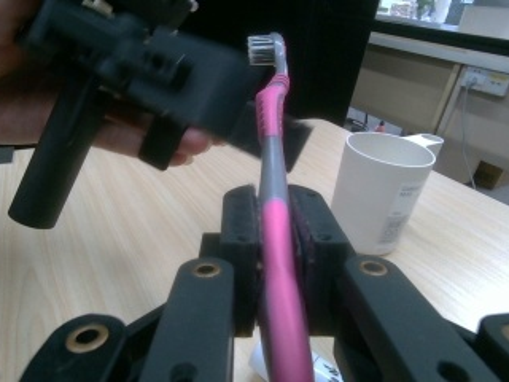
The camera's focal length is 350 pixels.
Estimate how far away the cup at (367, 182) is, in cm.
29.0
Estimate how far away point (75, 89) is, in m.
0.168
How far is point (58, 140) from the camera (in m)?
0.177
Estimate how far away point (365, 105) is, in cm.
186.9
